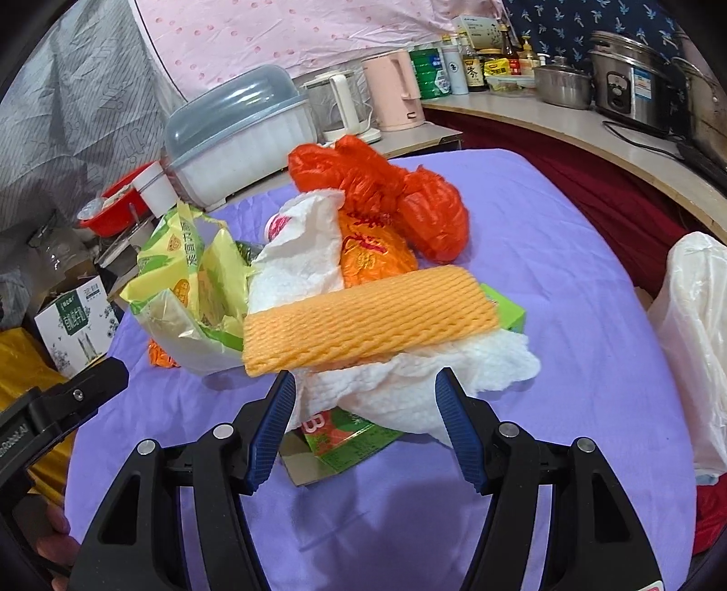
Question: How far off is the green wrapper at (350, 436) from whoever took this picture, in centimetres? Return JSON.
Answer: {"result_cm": 13.0}

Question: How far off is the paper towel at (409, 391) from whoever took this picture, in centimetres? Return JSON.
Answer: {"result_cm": 12.7}

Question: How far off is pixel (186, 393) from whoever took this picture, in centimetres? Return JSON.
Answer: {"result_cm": 20.9}

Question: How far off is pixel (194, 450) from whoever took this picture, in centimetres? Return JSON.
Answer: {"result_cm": 6.1}

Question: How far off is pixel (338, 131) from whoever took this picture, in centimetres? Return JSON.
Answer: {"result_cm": 63.9}

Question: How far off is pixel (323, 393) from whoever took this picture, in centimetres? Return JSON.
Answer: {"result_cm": 12.1}

